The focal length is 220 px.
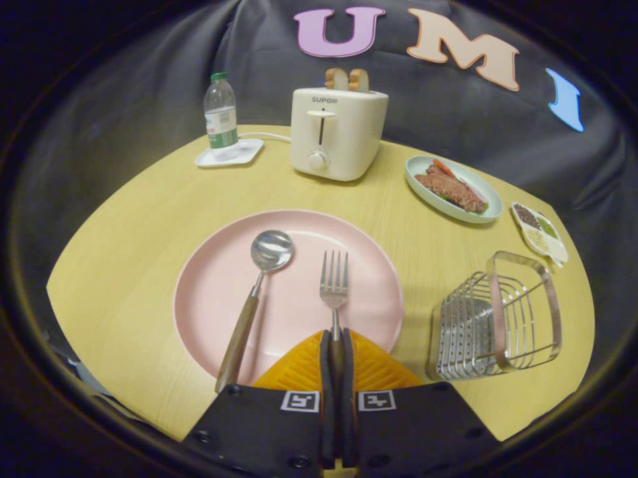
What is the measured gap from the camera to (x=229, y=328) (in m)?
0.179

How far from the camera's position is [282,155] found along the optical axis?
0.439m

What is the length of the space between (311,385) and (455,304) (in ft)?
0.503

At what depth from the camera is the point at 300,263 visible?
235 mm

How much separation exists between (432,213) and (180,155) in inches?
24.97

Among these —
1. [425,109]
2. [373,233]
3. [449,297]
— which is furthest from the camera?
[425,109]

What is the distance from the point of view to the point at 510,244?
269mm

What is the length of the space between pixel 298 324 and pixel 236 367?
7.9 centimetres

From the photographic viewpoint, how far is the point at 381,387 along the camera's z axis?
6.9cm

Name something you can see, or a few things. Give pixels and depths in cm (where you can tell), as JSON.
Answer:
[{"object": "worktop", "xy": [128, 219]}, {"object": "fork", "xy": [334, 292]}, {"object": "pink plate", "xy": [211, 292], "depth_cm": 20.1}]

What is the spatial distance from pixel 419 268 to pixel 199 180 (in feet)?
1.388

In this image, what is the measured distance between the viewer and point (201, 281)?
0.662 feet

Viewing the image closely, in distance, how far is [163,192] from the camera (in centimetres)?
34.9

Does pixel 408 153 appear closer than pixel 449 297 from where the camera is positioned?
No

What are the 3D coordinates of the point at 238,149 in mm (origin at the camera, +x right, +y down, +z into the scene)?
(-187, -234, 431)

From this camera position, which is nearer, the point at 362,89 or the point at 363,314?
the point at 363,314

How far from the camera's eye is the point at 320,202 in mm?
324

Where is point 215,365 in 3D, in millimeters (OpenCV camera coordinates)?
(-92, 121, 139)
